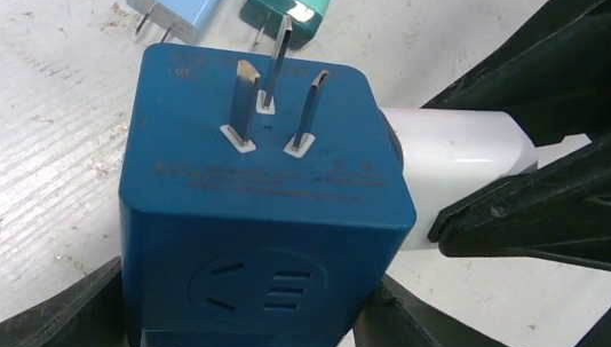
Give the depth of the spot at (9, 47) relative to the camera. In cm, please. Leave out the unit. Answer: 24
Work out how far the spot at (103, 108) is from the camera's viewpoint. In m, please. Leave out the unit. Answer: 0.25
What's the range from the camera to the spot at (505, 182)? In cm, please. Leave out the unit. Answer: 13
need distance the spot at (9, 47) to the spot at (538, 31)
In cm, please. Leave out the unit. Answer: 23
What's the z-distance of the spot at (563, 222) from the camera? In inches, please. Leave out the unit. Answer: 5
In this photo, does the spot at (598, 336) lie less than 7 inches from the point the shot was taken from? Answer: nope
